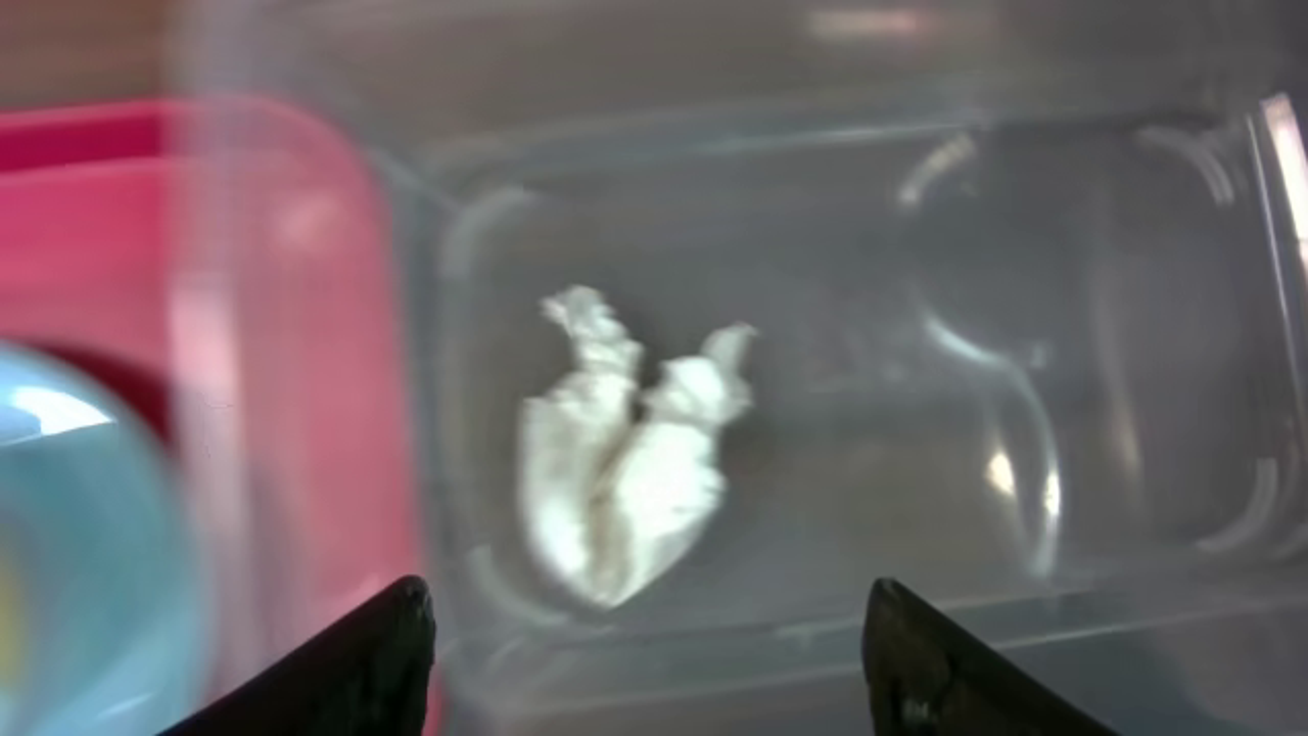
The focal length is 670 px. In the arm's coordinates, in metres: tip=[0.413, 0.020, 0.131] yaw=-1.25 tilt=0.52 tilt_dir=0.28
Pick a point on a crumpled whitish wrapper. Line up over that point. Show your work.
Crumpled whitish wrapper: at (624, 481)
Going straight down, the gripper lands at: (640, 508)
Offset right in the picture ≈ -0.004 m
Offset up in the picture ≈ 0.009 m
Picture right, in the arm's axes = (cos(yaw), sin(yaw)) = (cos(-1.25), sin(-1.25)) = (0.315, -0.949)
Picture up, in the arm's axes = (-sin(yaw), cos(yaw)) = (0.949, 0.315)
Move = offset right × picture right + offset up × picture up = -0.004 × (0.315, -0.949) + 0.009 × (0.949, 0.315) = (0.007, 0.007) m
Target = tip + move = (0.413, 0.020) + (0.007, 0.007) = (0.420, 0.027) m
Length of the move = √(0.007² + 0.007²) = 0.010 m
Lined up to begin with (within 0.02 m)? 0.010 < 0.02, so yes
